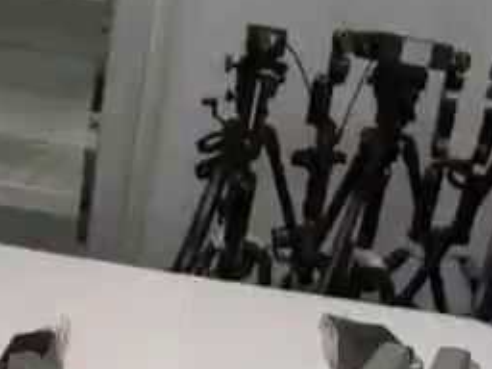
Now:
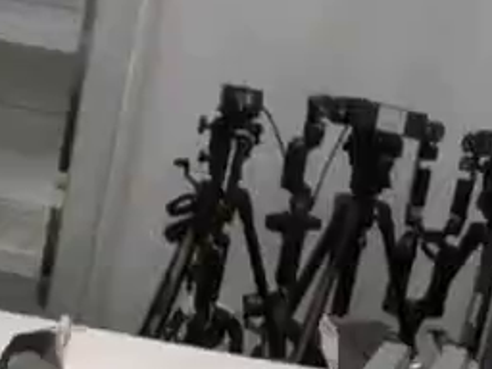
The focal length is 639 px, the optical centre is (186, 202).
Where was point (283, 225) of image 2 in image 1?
[309, 161]
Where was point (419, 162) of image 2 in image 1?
[445, 93]
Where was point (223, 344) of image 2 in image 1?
[253, 275]
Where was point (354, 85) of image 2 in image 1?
[388, 12]
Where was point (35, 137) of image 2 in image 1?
[66, 81]
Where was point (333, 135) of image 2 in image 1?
[358, 70]
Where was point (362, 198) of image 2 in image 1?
[387, 132]
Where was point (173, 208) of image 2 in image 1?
[203, 145]
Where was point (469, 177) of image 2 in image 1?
out of view
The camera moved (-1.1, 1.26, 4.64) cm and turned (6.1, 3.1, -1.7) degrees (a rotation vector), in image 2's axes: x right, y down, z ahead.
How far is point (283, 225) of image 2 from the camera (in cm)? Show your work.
Match in image 1: (309, 161)
Lens distortion: small
With the camera's turn undone = (309, 161) rotated by (-6.1, -3.1, 1.7) degrees = (274, 232)
Parallax in x = 274 − 283 = -9 px, too small to triangulate
Depth ≈ 111.9 cm
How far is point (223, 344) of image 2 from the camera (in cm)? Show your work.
Match in image 1: (253, 275)
Lens distortion: small
With the camera's turn undone = (253, 275) rotated by (-6.1, -3.1, 1.7) degrees = (216, 346)
Parallax in x = 216 − 223 = -7 px, too small to triangulate
Depth ≈ 110.0 cm
